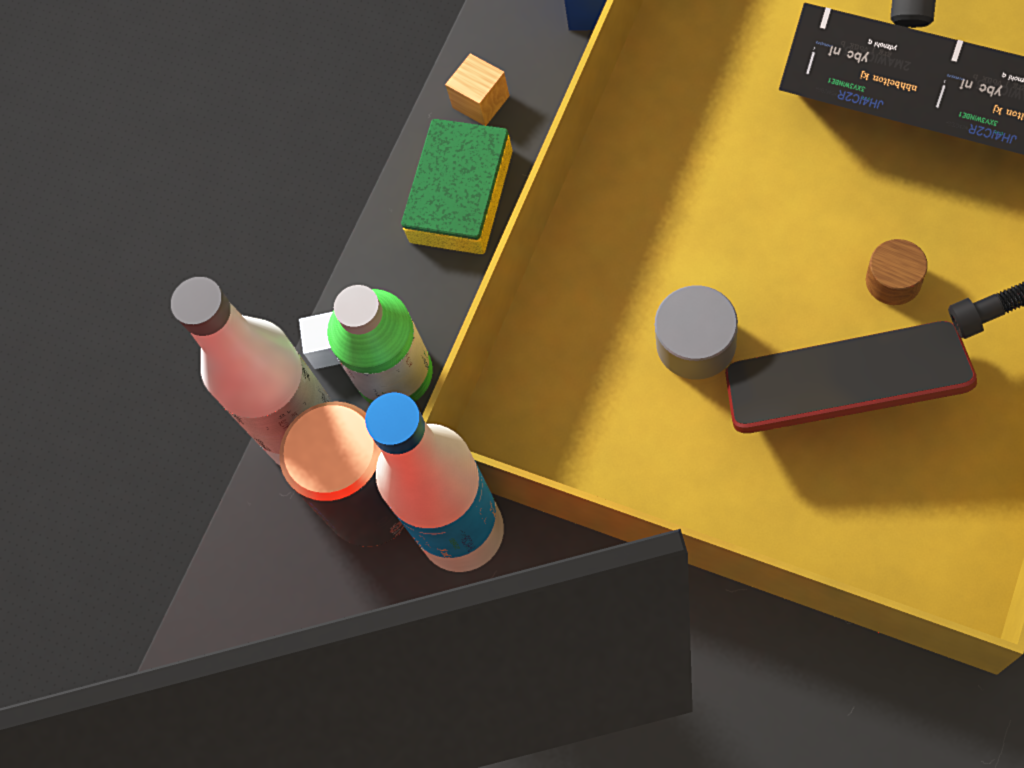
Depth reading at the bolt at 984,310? about 892 mm
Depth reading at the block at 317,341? about 978 mm
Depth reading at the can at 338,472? about 841 mm
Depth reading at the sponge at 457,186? about 1011 mm
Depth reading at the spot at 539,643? about 487 mm
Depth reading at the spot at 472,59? about 1047 mm
